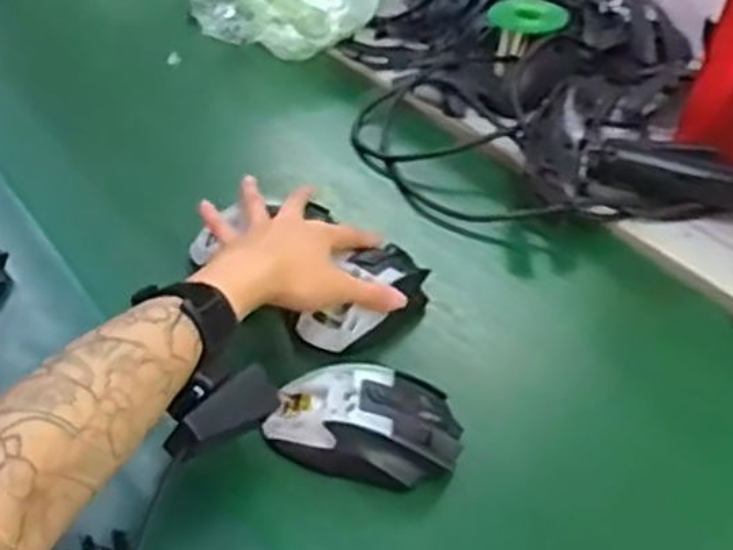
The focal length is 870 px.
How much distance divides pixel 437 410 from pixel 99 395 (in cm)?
24.3

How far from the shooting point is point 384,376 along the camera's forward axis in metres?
0.561

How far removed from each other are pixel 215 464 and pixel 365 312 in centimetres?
16.4

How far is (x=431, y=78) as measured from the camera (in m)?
0.888

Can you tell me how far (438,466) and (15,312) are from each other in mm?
327

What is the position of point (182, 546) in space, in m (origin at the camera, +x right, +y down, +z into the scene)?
(-0.101, 0.152, 0.470)

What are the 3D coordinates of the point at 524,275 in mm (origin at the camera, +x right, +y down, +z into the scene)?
(119, 2, 763)

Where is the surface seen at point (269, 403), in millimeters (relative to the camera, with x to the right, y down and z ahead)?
(-55, 74, 498)

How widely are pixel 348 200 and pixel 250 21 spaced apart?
1.110 feet

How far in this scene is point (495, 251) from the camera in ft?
2.524

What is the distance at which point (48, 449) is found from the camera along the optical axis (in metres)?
0.348

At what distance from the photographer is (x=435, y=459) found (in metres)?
0.544

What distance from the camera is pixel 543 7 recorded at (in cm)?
92.0

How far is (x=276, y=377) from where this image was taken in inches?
22.91

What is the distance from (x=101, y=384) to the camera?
386mm

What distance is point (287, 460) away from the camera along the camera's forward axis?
536 millimetres

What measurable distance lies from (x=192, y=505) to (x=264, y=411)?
71 millimetres
